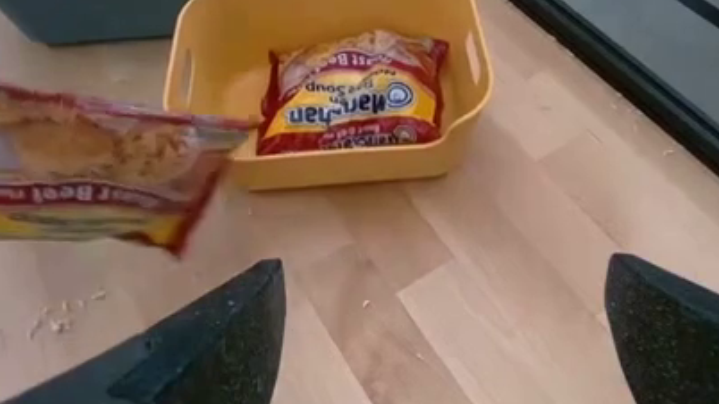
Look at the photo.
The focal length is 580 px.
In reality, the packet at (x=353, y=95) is 12.5 cm wide.
